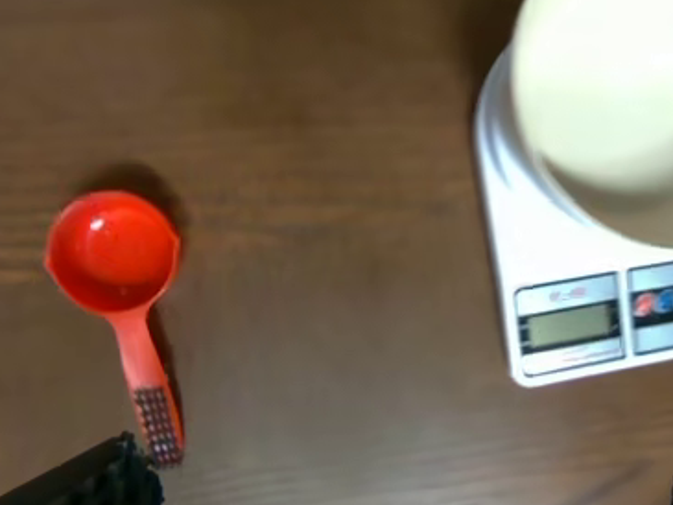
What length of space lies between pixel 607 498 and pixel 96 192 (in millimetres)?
364

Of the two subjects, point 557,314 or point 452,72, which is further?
point 452,72

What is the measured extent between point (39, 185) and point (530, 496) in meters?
0.35

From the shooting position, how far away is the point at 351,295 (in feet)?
1.20

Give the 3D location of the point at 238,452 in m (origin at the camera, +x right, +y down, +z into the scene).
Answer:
(-0.056, 0.118, 0.360)

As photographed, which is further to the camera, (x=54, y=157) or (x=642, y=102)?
(x=54, y=157)

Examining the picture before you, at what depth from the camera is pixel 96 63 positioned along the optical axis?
1.221 feet

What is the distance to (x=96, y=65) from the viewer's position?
1.221 ft

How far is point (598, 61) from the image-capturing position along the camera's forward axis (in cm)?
33.5

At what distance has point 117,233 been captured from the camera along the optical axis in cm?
35.2

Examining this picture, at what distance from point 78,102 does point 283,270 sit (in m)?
0.15

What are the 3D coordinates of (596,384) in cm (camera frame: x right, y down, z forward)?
(16.7, 8.5, 36.3)

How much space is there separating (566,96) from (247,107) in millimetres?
189

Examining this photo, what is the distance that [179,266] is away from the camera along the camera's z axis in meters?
0.37

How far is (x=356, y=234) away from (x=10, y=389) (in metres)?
0.21

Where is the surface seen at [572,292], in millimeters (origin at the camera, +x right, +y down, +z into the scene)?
(143, 24, 347)

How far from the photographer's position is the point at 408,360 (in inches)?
14.31

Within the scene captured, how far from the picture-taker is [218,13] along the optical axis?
0.37 meters

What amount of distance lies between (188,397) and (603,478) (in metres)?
0.26

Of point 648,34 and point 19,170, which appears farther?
point 19,170

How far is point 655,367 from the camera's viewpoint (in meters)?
0.36
